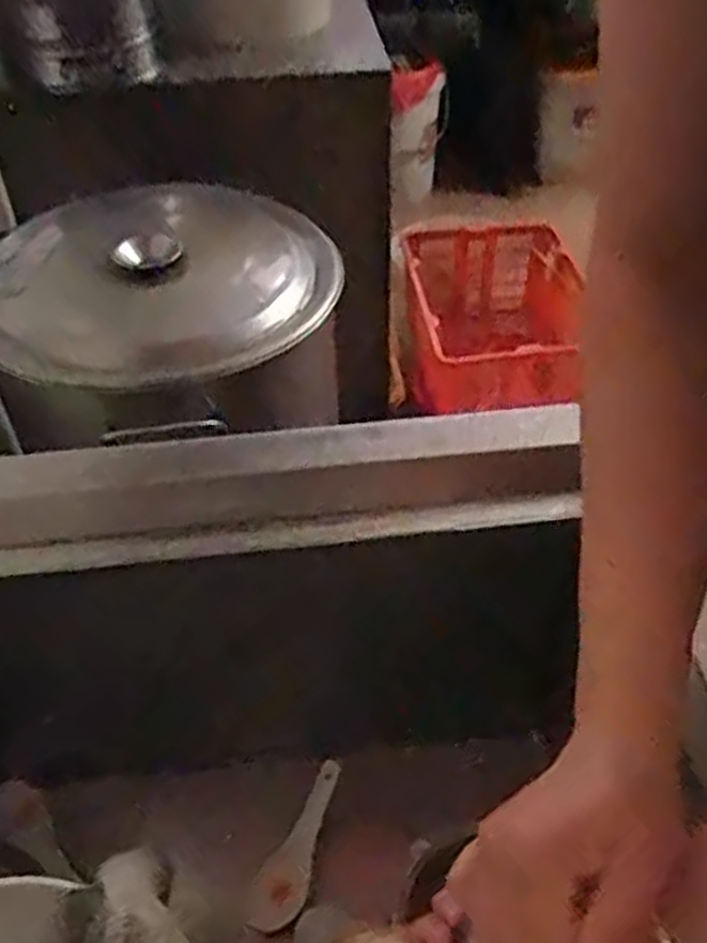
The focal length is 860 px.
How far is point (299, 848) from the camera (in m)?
0.61
